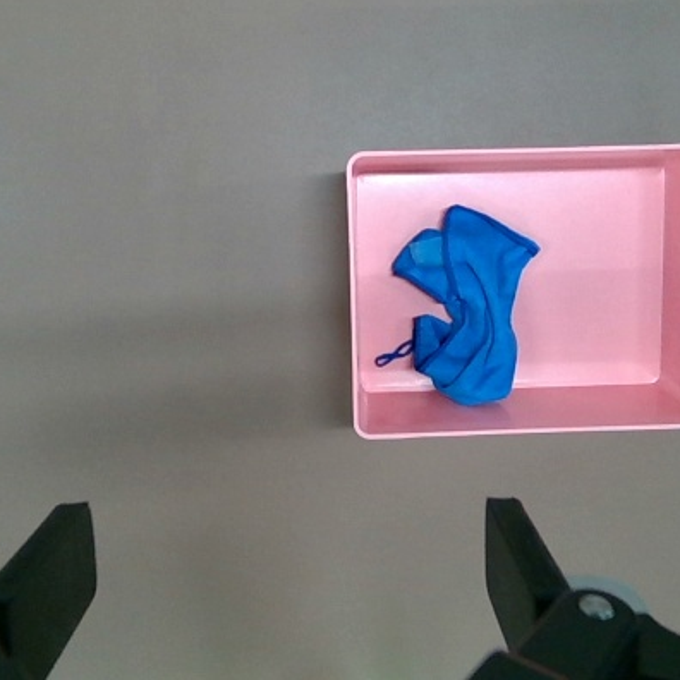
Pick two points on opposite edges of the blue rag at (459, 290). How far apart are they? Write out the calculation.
Actual size: about 17.1 cm
Edges: (440, 391), (474, 212)
Size in pixels = sqrt((474 - 440)^2 + (391 - 212)^2) = 182 px
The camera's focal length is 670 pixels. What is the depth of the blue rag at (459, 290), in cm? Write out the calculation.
Depth = focal length * actual size / size in pixels = 670 * 17.1 / 182 = 63.0 cm
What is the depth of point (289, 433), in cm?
66.5
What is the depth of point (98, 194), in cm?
63.8
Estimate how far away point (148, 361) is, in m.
0.656
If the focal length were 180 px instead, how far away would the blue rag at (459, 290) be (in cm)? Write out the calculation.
Depth = focal length * actual size / size in pixels = 180 * 17.1 / 182 = 16.9 cm
